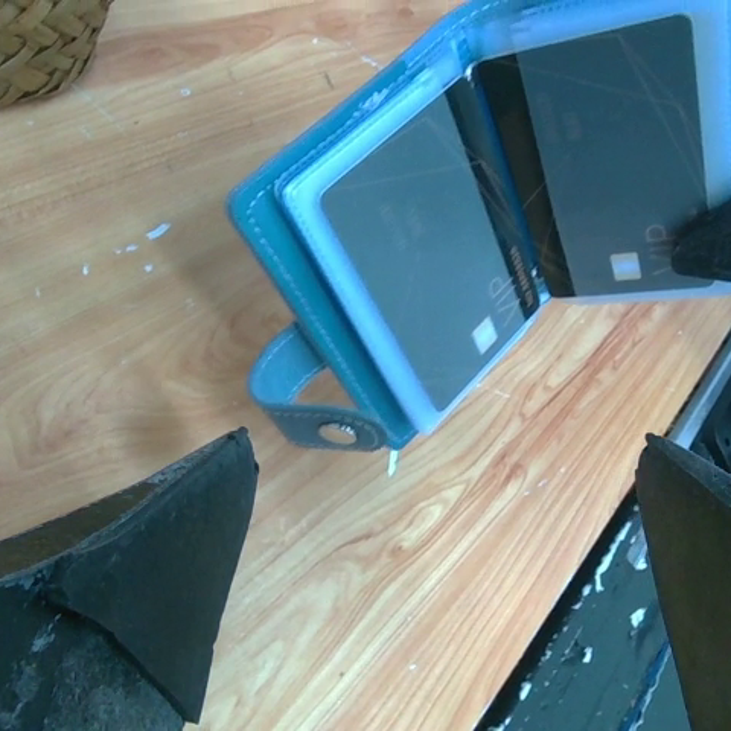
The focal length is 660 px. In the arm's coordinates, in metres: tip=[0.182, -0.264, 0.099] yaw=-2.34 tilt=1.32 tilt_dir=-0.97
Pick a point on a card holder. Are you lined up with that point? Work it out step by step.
Card holder: at (416, 255)
Going straight down, the gripper lands at: (272, 498)
Gap right in the picture: about 0.000 m
Gap up in the picture: about 0.057 m
Picture right, in the arm's axes = (cos(yaw), sin(yaw)) = (cos(-2.34), sin(-2.34)) = (-0.696, -0.718)
Picture up, in the arm's axes = (-sin(yaw), cos(yaw)) = (0.718, -0.696)
Move = gap right * picture right + gap up * picture up = 0.000 * (-0.696, -0.718) + 0.057 * (0.718, -0.696) = (0.041, -0.040) m
Goal = tip + move = (0.182, -0.264) + (0.041, -0.040) = (0.223, -0.304) m
Distance to move = sqrt(0.041^2 + (-0.040)^2) = 0.057 m
Lined up (within 0.02 m)? 0.057 >= 0.02, so no
